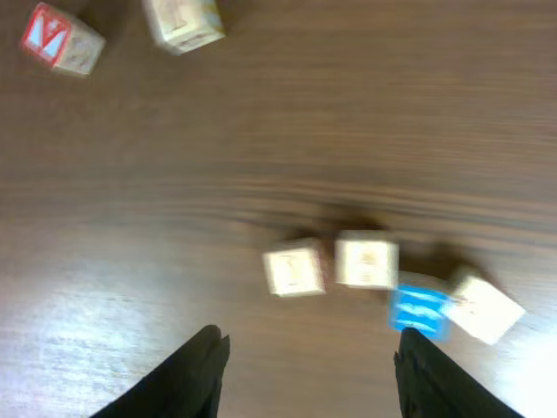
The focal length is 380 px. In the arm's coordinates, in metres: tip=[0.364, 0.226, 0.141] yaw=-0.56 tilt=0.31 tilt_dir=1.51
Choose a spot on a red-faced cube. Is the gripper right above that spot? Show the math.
Red-faced cube: pixel (65, 44)
Spot straight below the gripper: (345, 224)
Gap right in the picture ≈ -0.173 m
Gap up in the picture ≈ 0.112 m
Picture right, in the arm's axes = (cos(yaw), sin(yaw)) = (cos(-0.56), sin(-0.56)) = (0.847, -0.531)
Picture up, in the arm's axes = (-sin(yaw), cos(yaw)) = (0.531, 0.847)
Move = gap right × picture right + gap up × picture up = -0.173 × (0.847, -0.531) + 0.112 × (0.531, 0.847) = (-0.087, 0.187) m
Target = tip + move = (0.364, 0.226) + (-0.087, 0.187) = (0.277, 0.413) m
Distance to move = √((-0.087)² + 0.187²) = 0.206 m
Lined up (within 0.02 m)? 0.206 ≥ 0.02, so no
